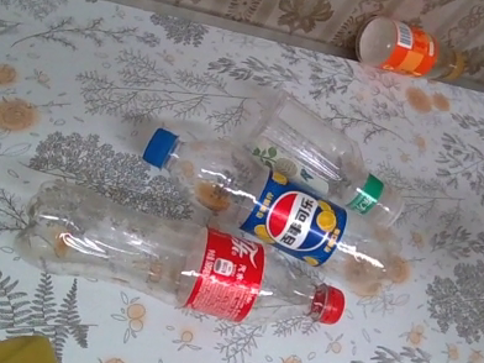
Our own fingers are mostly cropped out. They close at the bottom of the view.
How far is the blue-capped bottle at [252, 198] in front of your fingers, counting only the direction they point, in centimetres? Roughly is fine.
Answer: 27cm.
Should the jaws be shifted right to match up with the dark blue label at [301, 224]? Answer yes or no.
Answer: Yes.
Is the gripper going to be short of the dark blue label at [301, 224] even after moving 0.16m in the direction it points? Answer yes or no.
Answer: Yes.
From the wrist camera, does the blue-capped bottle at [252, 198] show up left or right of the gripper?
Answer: Left.
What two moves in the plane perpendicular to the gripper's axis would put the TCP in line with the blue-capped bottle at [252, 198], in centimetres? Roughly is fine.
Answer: 3cm to the left and 11cm down.
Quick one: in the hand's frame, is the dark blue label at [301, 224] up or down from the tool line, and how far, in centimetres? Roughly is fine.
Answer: 13cm down.
